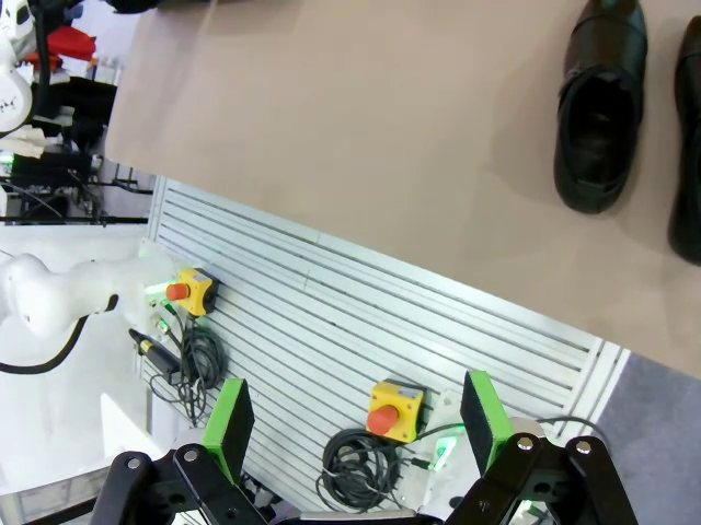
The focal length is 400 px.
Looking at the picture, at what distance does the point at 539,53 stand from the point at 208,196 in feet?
2.31

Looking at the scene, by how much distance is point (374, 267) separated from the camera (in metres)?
0.64

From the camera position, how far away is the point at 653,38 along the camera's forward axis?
0.29 m

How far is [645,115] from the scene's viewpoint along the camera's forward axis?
0.32 metres

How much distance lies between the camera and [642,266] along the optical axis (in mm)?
336

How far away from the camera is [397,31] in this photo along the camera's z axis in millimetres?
445

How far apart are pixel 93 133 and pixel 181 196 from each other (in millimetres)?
2750

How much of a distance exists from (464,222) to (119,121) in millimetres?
809

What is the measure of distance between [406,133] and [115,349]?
2.01 meters

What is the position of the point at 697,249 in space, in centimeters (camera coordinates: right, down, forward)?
(30.7, -1.7, 25.9)

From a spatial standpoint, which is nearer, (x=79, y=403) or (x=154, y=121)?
(x=154, y=121)

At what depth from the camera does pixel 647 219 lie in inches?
12.95

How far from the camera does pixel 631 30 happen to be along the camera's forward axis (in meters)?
0.27

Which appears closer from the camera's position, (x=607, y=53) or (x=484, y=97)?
(x=607, y=53)

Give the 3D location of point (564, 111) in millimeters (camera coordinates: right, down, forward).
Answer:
(188, -140, 300)

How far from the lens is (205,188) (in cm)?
62.7

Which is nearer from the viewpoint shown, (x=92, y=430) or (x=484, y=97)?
(x=484, y=97)

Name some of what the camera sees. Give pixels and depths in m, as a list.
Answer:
- shoes [599, 109]: 0.314 m
- yellow stop button [392, 408]: 0.561 m
